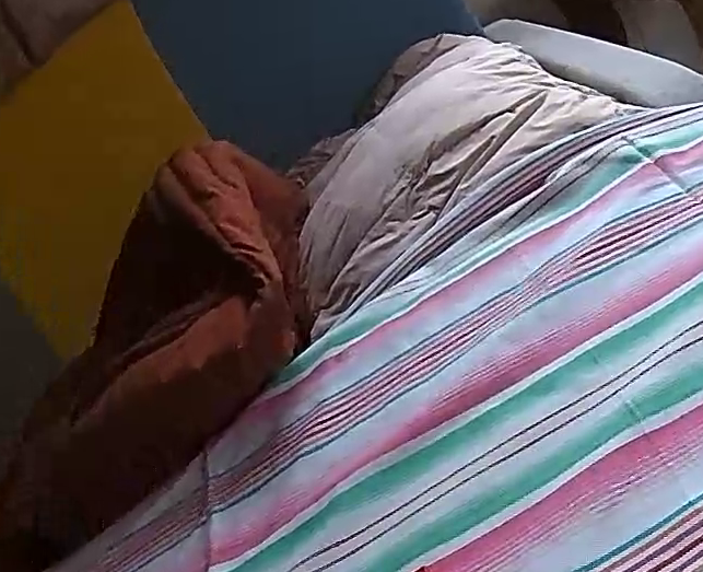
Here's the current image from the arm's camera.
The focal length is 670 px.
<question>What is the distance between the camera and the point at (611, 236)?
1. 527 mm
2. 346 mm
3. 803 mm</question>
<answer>2</answer>
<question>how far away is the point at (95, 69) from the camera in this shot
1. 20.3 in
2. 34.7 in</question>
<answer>2</answer>
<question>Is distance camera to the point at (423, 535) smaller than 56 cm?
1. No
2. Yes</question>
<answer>2</answer>
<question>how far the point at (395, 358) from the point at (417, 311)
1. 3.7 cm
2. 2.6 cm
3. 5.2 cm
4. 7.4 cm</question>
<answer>1</answer>
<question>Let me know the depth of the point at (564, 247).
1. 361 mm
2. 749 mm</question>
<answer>1</answer>
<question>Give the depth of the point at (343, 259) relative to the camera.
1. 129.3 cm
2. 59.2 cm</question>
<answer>2</answer>
